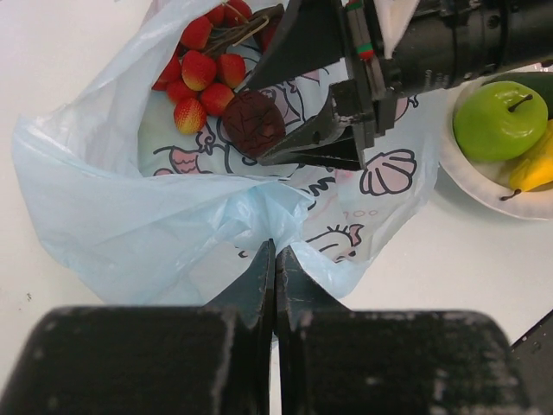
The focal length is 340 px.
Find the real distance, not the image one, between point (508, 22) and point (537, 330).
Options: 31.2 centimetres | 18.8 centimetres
31.2 centimetres
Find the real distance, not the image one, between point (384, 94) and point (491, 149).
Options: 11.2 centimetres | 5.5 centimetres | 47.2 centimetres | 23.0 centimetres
23.0 centimetres
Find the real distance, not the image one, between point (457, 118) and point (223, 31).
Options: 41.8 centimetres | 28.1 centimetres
28.1 centimetres
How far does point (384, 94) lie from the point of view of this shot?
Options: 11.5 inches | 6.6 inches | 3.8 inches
6.6 inches
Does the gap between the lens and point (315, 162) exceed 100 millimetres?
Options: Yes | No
Yes
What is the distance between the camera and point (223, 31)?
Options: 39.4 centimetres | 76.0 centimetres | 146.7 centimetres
39.4 centimetres
